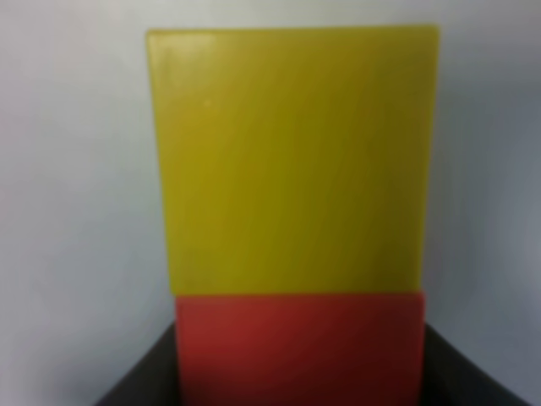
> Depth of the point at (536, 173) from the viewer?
11.1 cm
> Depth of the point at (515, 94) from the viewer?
10.6 cm
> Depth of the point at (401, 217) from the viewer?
8.2 cm
